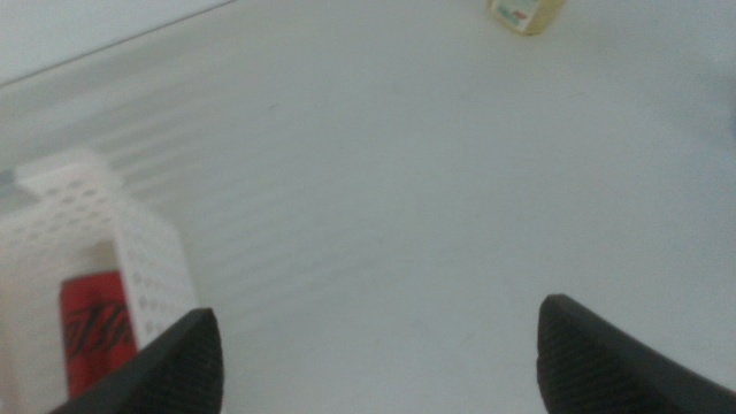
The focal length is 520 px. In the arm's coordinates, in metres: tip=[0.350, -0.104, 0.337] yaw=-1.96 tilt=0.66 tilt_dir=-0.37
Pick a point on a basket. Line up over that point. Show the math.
Basket: pixel (127, 248)
Going straight down, the gripper lands at: (385, 358)
Offset right in the picture ≈ -0.154 m
Offset up in the picture ≈ 0.067 m
Picture right, in the arm's axes = (cos(yaw), sin(yaw)) = (cos(-1.96), sin(-1.96)) = (-0.379, -0.925)
Picture up, in the arm's axes = (-sin(yaw), cos(yaw)) = (0.925, -0.379)
Move = offset right × picture right + offset up × picture up = -0.154 × (-0.379, -0.925) + 0.067 × (0.925, -0.379) = (0.120, 0.117) m
New position = tip + move = (0.350, -0.104) + (0.120, 0.117) = (0.470, 0.013) m
Distance to move = √(0.120² + 0.117²) = 0.168 m
Lined up to begin with (within 0.02 m)? 0.168 ≥ 0.02, so no
